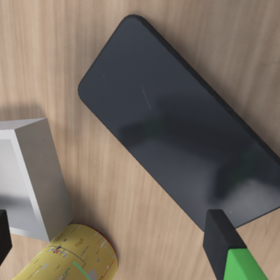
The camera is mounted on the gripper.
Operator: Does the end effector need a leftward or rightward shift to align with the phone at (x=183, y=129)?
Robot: right
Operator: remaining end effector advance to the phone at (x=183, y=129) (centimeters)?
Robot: 2.9 centimeters
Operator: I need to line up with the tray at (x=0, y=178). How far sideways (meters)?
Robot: 0.125 meters left
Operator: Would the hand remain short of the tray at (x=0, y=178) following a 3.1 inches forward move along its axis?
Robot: yes
